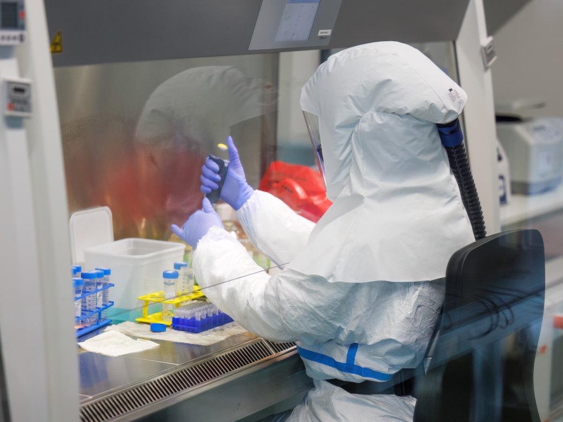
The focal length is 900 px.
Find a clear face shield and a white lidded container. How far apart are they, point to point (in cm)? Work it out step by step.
Clear face shield: at (316, 141), depth ≈ 192.9 cm
White lidded container: at (121, 258), depth ≈ 196.9 cm
Offset in the image plane ≈ 49.1 cm
Depth offset = 196.9 - 192.9 = 4.0 cm
Straight-line distance = √(offset in the image plane² + depth offset²) = √(49.1² + 4.0²) = 49.3 cm
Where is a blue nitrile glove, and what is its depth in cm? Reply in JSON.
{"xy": [232, 181], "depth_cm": 209.0}
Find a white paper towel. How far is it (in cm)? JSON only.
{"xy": [180, 334], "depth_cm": 194.7}
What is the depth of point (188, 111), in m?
2.044
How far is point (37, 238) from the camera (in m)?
1.461
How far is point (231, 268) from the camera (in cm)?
180.7
